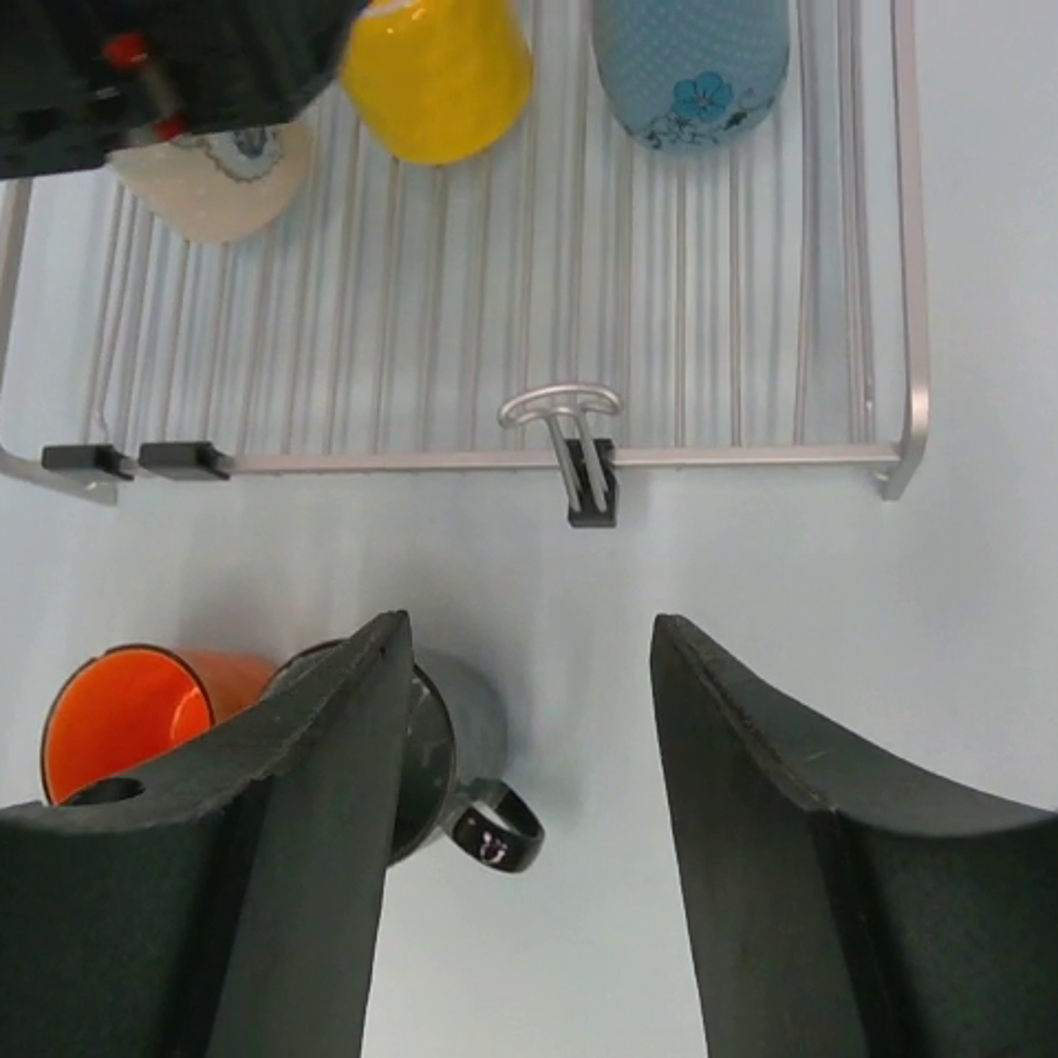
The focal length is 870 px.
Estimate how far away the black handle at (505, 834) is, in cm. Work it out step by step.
Physical span ~ 3.3 cm
Edge pixels: (467, 803), (534, 857)
Span in pixels = sqrt((534 - 467)**2 + (857 - 803)**2) = 86 px
Distance = focal length * physical span / span in pixels = 870 * 3.3 / 86 = 33.4 cm
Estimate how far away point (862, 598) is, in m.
0.375
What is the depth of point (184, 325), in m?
0.493
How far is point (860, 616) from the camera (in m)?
0.374
